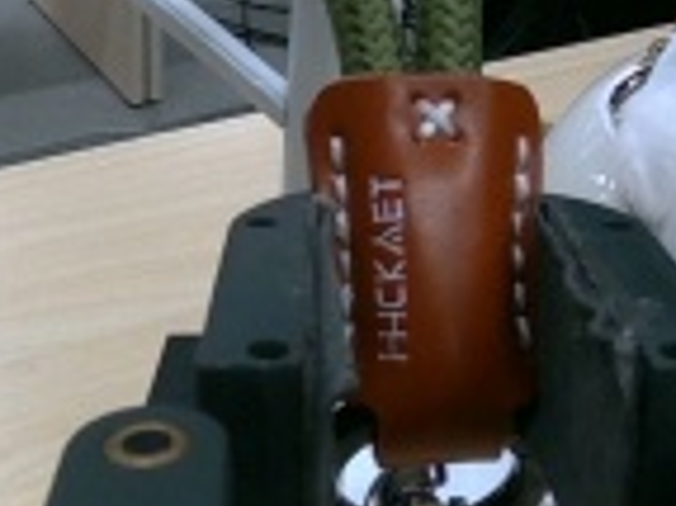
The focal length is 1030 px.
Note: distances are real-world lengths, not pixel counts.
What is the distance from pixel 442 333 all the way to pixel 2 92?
1.854 meters

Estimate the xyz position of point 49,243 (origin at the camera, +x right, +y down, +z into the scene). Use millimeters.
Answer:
(-107, -4, 384)

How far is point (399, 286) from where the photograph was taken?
0.098 m

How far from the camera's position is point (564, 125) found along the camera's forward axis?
0.290 meters

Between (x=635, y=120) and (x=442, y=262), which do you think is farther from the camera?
(x=635, y=120)

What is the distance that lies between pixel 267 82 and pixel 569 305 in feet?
0.388

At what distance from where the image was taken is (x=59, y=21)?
2.031m

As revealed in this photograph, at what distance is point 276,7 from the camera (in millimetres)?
2069

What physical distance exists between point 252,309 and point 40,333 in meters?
0.277

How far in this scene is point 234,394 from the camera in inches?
2.94

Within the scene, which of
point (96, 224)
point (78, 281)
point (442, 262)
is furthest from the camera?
point (96, 224)

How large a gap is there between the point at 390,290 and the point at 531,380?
0.016m

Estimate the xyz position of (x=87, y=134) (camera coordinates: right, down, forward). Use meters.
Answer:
(-0.424, -0.201, 1.734)

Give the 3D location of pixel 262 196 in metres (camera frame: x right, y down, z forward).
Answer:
(-0.031, -0.024, 0.424)

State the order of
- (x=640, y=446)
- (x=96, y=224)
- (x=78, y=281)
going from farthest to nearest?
(x=96, y=224) > (x=78, y=281) > (x=640, y=446)

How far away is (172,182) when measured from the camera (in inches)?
16.77

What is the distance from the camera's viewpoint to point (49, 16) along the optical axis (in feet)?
6.755

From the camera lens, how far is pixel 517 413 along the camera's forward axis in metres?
0.100

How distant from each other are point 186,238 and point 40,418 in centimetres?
10.4

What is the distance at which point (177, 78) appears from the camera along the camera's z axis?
6.350ft

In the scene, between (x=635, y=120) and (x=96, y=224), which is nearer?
(x=635, y=120)

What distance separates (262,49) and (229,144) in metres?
1.566

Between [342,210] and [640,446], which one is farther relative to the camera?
[342,210]
